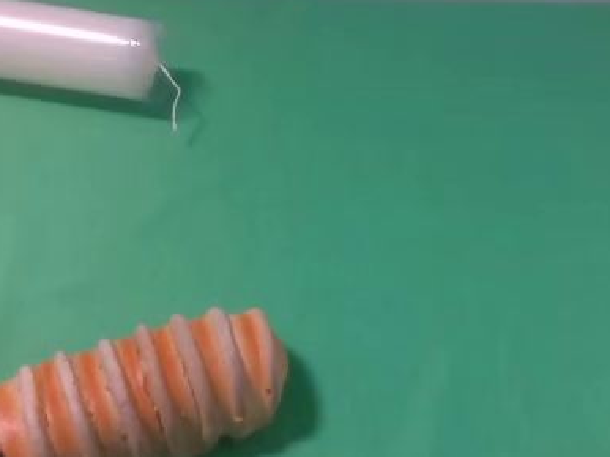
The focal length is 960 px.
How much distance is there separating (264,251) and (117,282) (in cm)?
7.8

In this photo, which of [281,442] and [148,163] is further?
[148,163]

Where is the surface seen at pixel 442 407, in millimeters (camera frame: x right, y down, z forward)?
(65, 84, 450)

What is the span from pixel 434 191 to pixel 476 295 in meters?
0.08

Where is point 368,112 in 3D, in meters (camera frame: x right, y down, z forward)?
(0.040, -0.073, 0.604)

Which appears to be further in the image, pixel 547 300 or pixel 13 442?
pixel 547 300

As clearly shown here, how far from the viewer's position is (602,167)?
571 mm

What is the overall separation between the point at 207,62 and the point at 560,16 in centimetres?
25.4

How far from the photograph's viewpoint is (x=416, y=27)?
0.67 m

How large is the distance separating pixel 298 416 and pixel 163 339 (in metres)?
0.07

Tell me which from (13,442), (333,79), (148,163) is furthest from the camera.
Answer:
(333,79)

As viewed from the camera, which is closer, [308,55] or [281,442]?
[281,442]

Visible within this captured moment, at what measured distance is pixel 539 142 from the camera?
0.59 meters

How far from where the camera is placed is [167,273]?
0.51 meters

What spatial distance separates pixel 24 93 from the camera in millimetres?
611

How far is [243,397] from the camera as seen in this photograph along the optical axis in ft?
1.36

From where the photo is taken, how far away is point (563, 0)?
27.33 inches

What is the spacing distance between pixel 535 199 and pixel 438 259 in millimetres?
77

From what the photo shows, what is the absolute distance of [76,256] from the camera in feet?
1.69

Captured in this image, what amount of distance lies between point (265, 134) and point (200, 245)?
9.9 cm

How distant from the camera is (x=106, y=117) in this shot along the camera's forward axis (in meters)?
0.60

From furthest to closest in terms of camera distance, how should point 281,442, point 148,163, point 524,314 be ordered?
point 148,163 → point 524,314 → point 281,442

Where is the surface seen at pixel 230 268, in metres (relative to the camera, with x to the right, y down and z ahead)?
(-0.039, 0.021, 0.511)
